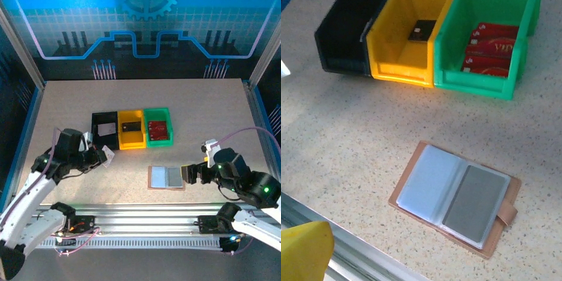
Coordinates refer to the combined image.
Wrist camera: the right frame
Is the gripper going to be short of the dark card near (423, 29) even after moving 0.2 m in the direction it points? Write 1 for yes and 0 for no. 1
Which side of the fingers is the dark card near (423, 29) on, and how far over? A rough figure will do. 5 cm to the left.
